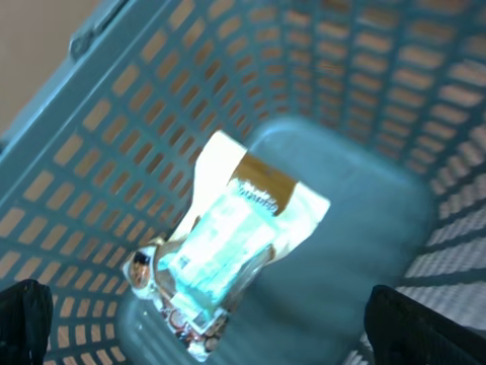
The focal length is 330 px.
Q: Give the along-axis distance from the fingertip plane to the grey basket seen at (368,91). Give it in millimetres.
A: 231
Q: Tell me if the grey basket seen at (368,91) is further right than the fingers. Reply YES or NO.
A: YES.
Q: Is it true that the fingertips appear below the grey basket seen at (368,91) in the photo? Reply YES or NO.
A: YES.
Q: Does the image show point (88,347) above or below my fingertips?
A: Below.
